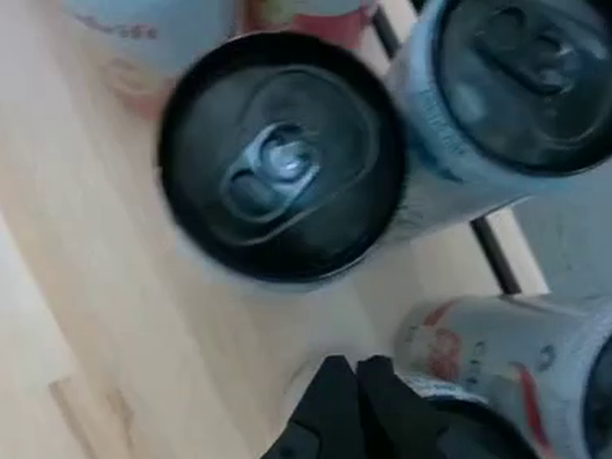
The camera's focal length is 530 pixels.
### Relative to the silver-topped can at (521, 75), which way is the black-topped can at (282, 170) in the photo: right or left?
left

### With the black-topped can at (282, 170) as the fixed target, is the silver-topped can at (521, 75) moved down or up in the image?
down

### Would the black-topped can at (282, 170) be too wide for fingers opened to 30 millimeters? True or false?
true

